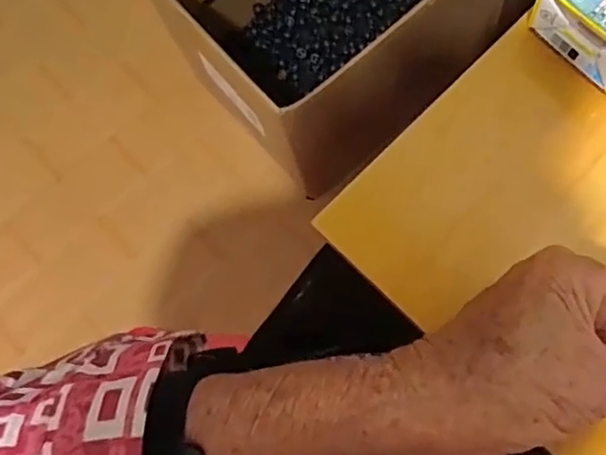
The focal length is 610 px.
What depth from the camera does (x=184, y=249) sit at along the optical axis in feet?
2.835

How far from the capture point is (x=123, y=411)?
237 mm

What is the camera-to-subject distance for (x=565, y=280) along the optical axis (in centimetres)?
21.9

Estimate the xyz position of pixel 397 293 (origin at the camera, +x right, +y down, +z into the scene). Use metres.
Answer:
(0.048, 0.032, 0.303)

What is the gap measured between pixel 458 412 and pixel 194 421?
0.307ft

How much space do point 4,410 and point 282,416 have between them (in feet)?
0.334

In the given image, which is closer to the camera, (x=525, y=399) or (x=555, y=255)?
(x=525, y=399)

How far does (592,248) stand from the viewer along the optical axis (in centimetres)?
29.3

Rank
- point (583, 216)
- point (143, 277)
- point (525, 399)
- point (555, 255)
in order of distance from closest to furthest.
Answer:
point (525, 399) → point (555, 255) → point (583, 216) → point (143, 277)

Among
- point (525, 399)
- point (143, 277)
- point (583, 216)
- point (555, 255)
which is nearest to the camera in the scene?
point (525, 399)

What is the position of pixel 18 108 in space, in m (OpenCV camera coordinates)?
(-0.405, -0.178, 0.967)

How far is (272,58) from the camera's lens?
0.905 m

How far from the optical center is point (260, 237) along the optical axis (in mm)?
888

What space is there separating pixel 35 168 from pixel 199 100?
0.791 feet

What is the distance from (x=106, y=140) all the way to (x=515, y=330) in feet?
2.672

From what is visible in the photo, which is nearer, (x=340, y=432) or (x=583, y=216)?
(x=340, y=432)

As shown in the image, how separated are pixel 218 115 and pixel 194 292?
249mm

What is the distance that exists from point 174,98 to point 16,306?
340 millimetres

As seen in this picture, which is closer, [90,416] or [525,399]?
[525,399]

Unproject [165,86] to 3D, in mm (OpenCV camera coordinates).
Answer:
(-197, -211, 936)

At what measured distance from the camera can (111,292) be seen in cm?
84.5

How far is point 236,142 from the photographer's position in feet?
2.887

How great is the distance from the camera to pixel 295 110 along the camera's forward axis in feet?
1.971
